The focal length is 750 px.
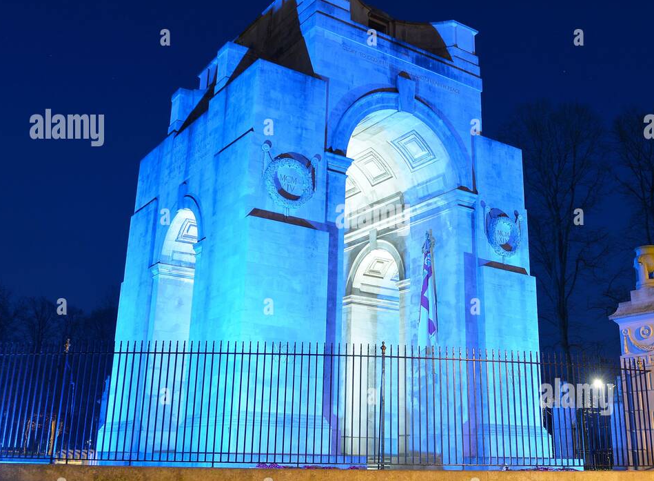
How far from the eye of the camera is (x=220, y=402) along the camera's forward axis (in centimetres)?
1827

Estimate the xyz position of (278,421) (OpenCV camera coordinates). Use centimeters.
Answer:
(-114, 430, 1775)

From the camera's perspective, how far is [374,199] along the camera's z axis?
2743 cm

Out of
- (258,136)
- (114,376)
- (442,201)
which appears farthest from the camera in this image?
(442,201)

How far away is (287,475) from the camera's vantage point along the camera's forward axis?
12.5m

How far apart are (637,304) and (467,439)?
308 inches

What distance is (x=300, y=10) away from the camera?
77.2 ft

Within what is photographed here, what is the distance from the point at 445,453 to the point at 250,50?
15.2 meters

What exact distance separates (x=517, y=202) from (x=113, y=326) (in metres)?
41.7

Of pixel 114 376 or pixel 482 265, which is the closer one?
pixel 114 376

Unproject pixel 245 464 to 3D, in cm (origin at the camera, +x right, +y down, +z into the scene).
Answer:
(-161, 444, 1490)

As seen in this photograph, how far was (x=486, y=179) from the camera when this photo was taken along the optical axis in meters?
24.3

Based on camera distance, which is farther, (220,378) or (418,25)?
(418,25)

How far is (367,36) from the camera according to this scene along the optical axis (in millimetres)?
23503

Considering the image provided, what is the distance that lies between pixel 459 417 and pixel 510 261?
17.9 feet

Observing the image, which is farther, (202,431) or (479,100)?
(479,100)

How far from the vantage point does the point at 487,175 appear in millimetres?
24390

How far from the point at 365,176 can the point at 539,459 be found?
11.9m

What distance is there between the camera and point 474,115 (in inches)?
996

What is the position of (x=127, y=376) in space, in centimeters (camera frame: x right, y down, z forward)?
(-685, 468, 2612)

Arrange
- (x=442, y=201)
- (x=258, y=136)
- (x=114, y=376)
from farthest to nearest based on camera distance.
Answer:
(x=442, y=201) → (x=258, y=136) → (x=114, y=376)

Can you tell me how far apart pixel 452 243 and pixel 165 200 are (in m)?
9.60

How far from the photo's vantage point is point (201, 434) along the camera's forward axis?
59.5ft
